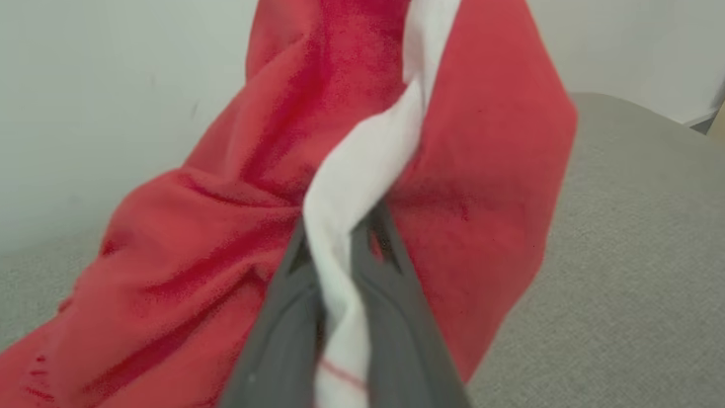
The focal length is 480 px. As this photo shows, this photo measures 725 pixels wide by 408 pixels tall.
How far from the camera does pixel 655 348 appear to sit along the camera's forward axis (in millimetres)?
290

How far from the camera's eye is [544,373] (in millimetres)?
265

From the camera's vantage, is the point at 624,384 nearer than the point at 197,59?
Yes

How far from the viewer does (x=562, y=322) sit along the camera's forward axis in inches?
11.64

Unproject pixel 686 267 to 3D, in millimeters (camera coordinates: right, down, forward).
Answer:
(239, 47, 360)

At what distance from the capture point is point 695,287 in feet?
1.12

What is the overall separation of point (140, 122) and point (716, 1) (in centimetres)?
105.4

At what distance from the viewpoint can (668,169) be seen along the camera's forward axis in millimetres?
488

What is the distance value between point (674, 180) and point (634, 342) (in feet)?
0.82

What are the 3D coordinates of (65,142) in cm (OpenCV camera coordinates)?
(-27.9, -5.7, 42.8)

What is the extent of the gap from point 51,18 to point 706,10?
108.4cm

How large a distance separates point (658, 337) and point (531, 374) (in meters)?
0.10

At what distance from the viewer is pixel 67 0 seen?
0.37 meters

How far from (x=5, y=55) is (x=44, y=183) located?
0.409 ft

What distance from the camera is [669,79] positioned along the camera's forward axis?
0.97m

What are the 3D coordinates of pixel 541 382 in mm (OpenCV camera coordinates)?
(95, 95, 259)

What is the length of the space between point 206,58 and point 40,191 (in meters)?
0.21

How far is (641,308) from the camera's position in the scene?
317 mm

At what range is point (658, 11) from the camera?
0.82 metres
